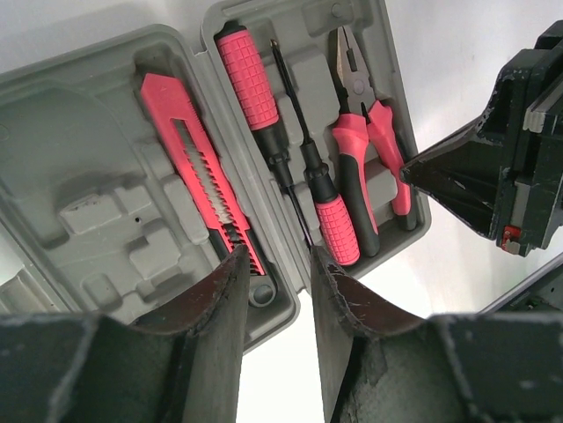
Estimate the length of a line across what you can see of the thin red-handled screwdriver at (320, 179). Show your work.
Actual span: about 15.8 cm
Edges: (274, 40), (349, 264)
Apparent span = sqrt((349 - 274)^2 + (264 - 40)^2) = 236 px
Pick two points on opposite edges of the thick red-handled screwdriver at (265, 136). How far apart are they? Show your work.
Actual span: about 1.9 cm
Edges: (255, 140), (283, 129)
Apparent span = sqrt((283 - 255)^2 + (140 - 129)^2) = 30 px
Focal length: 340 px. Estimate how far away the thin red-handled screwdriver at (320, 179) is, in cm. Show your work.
Depth = focal length * actual span / apparent span = 340 * 15.8 / 236 = 22.8 cm
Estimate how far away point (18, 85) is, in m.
0.156
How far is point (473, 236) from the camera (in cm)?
34.5
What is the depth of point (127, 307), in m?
0.207
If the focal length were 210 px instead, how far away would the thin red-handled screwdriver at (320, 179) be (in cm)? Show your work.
Depth = focal length * actual span / apparent span = 210 * 15.8 / 236 = 14.1 cm
